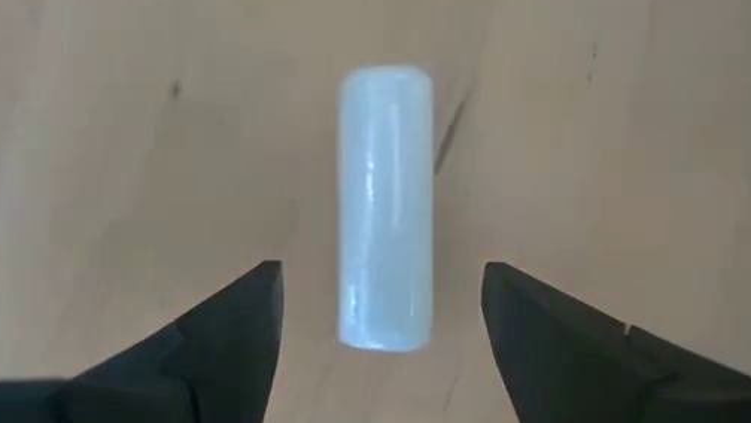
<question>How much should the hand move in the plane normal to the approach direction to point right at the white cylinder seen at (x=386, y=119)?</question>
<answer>0.3 cm right, 3.2 cm up</answer>
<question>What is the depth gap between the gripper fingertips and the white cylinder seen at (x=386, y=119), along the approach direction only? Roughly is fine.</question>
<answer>~1 inch</answer>
